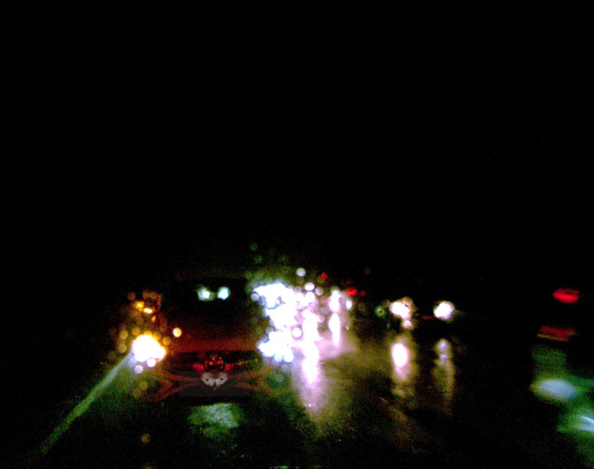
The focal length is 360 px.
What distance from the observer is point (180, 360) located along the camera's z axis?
349 cm

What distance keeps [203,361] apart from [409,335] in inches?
363

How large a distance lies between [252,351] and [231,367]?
357 millimetres

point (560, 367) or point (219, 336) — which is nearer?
point (560, 367)

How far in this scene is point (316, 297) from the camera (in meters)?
20.9

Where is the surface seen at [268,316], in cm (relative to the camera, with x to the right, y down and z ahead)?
(-35, 102, 451)

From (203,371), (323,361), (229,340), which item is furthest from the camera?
(323,361)

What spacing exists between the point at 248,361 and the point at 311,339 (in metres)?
4.62

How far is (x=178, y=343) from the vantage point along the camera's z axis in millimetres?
3796

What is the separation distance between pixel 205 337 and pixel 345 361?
430 cm

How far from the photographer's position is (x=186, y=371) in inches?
136

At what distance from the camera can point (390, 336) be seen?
11310 millimetres

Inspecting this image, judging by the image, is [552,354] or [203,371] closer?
[552,354]

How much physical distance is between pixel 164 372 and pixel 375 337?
848 centimetres

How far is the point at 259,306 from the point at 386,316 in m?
7.60

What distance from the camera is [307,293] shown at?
843 inches

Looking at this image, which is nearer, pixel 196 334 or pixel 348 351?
pixel 196 334

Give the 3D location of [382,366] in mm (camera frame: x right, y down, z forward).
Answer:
(1560, 2410, 6744)

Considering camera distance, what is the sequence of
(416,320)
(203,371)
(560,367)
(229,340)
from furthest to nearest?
(416,320)
(229,340)
(203,371)
(560,367)

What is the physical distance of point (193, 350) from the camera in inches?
144

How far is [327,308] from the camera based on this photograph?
20702mm

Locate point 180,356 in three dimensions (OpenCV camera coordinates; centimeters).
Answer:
(-121, 126, 356)

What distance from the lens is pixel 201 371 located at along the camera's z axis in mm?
3514
